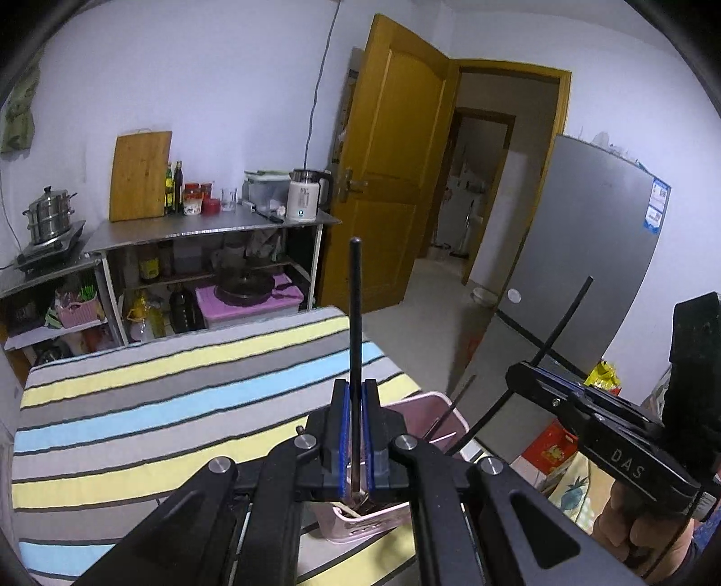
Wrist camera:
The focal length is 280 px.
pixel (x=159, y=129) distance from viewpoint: 863 mm.
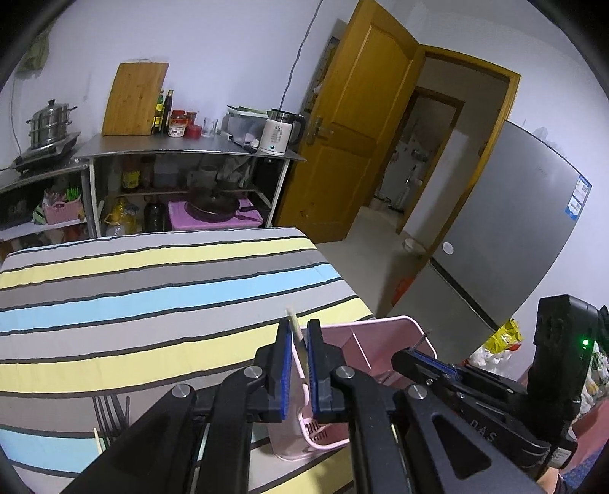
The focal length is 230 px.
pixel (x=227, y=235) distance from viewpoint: 484 mm.
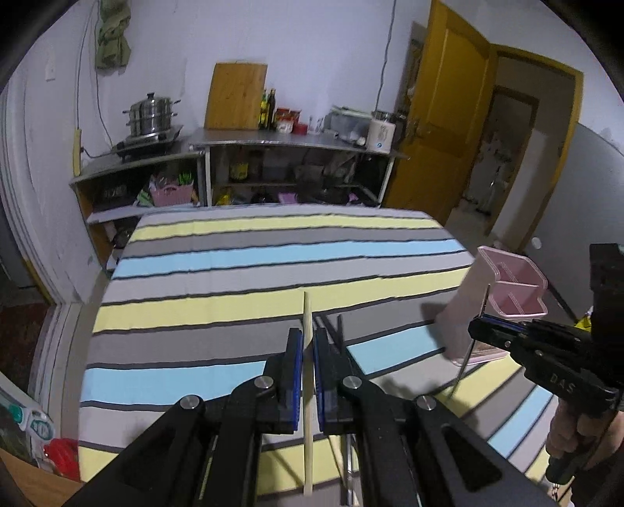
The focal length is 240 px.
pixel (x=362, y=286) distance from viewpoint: 369 mm.
